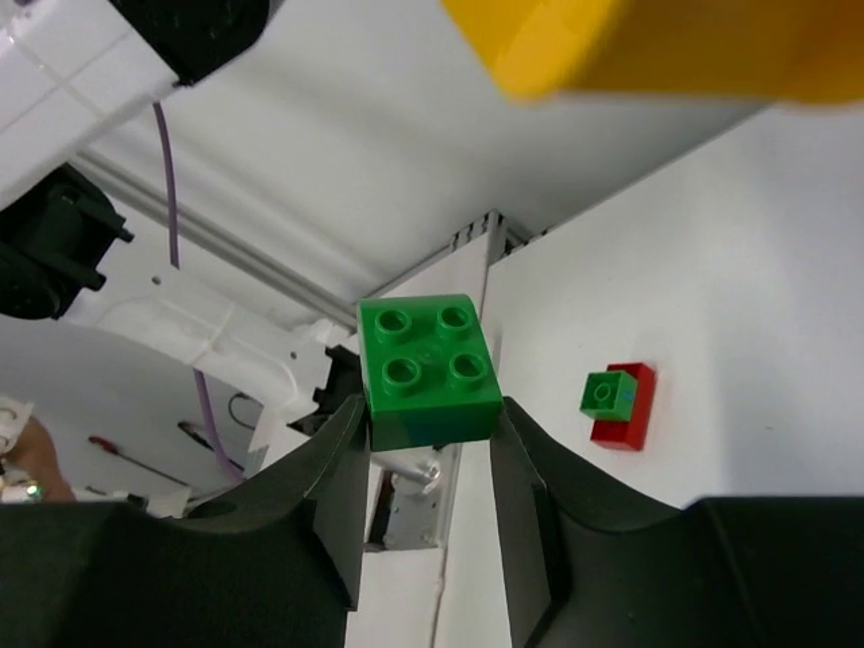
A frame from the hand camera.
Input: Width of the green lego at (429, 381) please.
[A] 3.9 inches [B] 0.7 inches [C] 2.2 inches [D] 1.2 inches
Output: [D]
